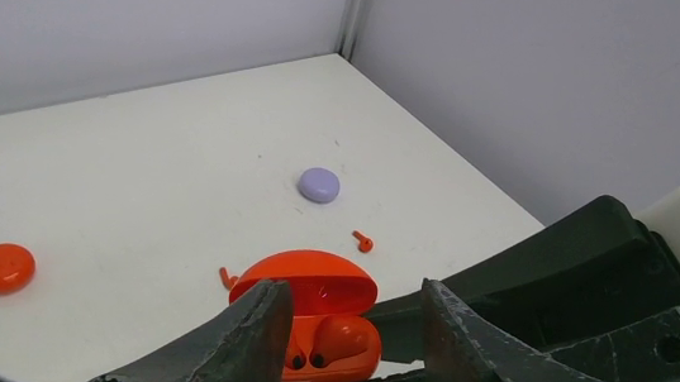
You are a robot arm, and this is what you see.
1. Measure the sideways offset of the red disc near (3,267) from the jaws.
Seen from the wrist camera, the red disc near (3,267) is offset from the fingertips by 30.5 centimetres left.
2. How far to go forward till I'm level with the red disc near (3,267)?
To be level with the red disc near (3,267), the gripper must still advance 16.3 centimetres.
